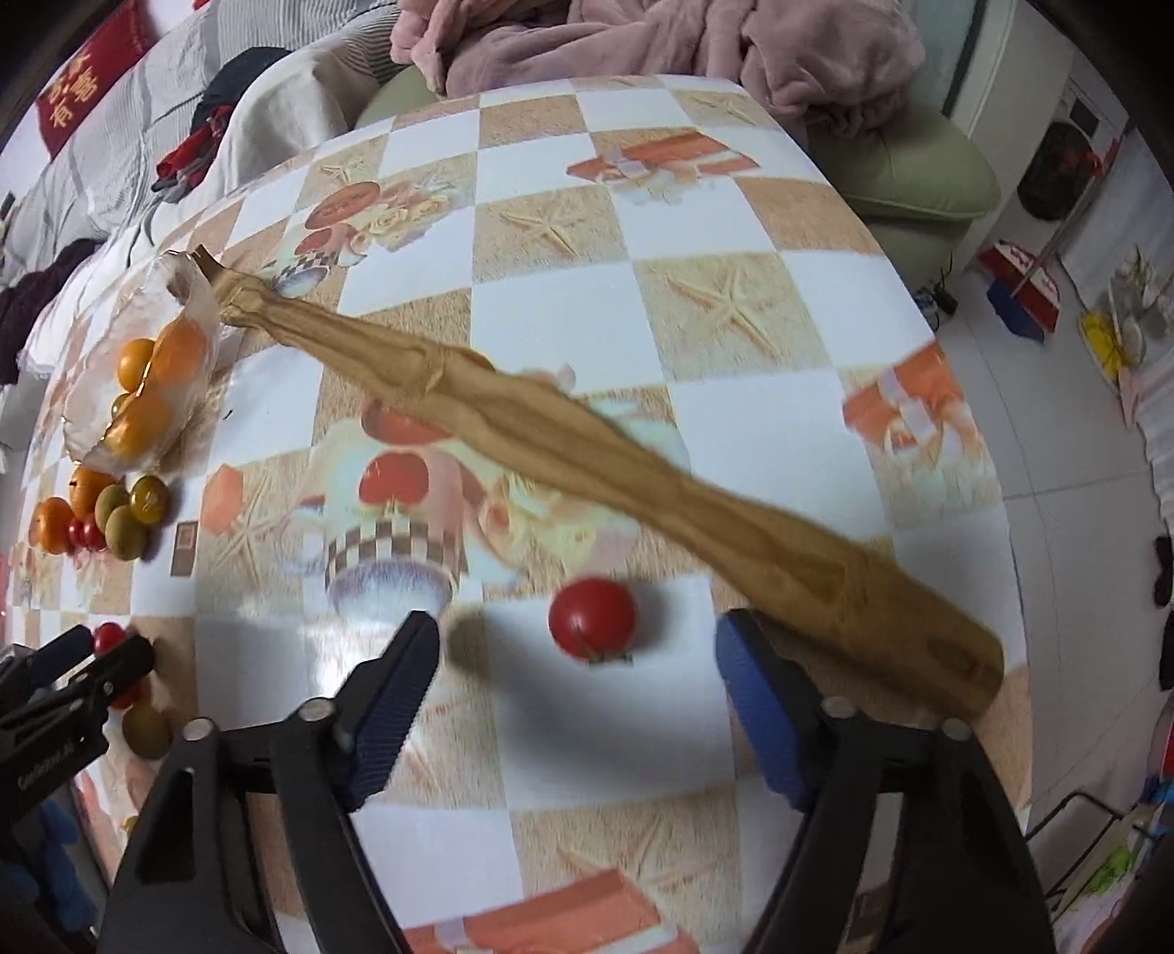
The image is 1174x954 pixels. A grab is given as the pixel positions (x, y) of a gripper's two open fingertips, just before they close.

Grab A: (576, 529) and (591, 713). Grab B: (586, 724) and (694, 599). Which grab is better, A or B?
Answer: A

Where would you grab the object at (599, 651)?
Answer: [[536, 680], [646, 558]]

